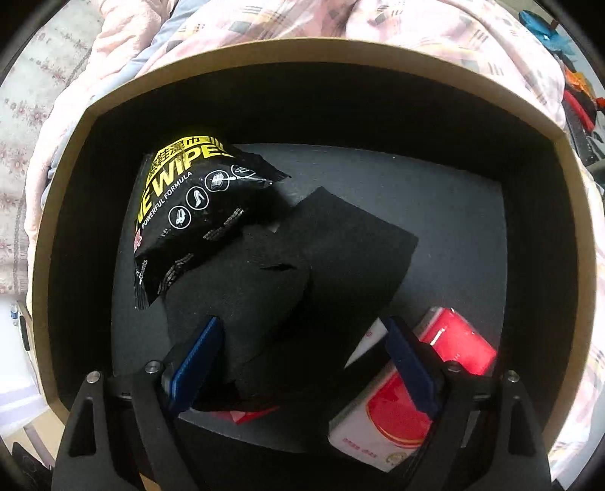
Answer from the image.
The distance between the lens and the spot at (165, 340) is 0.15 meters.
The real-world distance between the spot at (456, 411) and the spot at (152, 400) is approximately 0.09 meters.
Of the spot at (245, 434) and the spot at (406, 339), the one farther from the camera is the spot at (245, 434).
